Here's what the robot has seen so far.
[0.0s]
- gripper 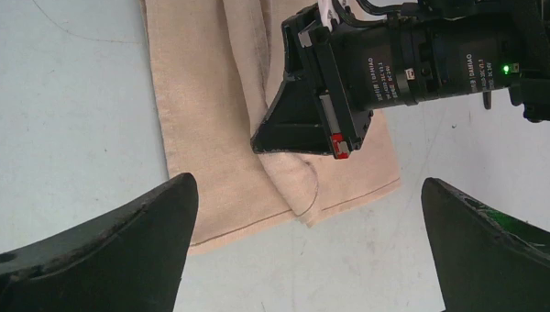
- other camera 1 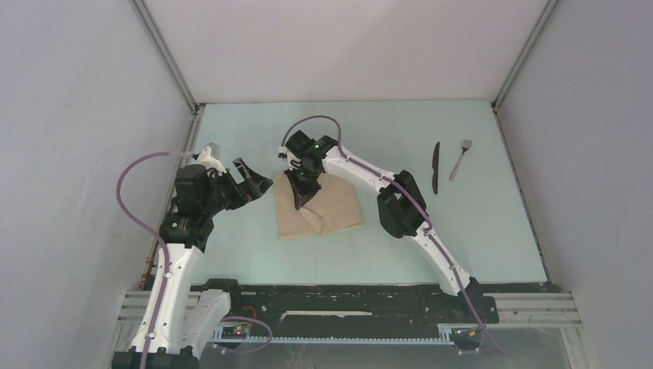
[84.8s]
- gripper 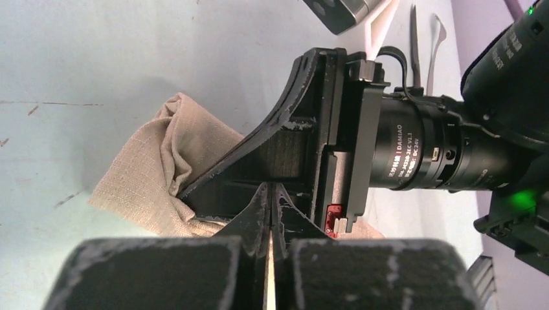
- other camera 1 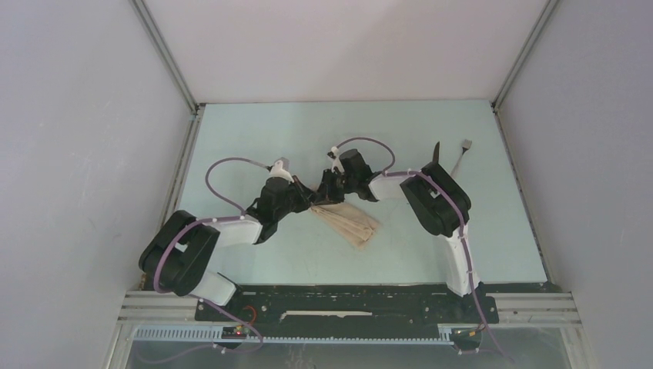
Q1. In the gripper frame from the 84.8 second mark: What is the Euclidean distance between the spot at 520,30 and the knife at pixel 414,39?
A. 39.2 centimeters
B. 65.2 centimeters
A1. A

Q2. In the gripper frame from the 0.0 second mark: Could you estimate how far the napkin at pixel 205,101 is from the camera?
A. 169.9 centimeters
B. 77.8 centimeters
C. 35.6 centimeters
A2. C

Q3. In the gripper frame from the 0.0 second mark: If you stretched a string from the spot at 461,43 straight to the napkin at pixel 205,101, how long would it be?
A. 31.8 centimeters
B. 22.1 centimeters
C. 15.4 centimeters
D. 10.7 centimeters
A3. B

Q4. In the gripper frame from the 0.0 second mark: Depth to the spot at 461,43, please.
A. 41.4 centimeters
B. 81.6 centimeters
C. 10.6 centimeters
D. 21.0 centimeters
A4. D

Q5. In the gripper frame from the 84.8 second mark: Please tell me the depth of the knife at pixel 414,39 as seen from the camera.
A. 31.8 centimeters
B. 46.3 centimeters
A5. B

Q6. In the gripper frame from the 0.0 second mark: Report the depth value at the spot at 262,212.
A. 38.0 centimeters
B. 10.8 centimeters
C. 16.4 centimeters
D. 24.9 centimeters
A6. A

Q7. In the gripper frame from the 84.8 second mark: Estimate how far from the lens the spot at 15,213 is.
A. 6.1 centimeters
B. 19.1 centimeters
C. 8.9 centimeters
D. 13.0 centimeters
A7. D

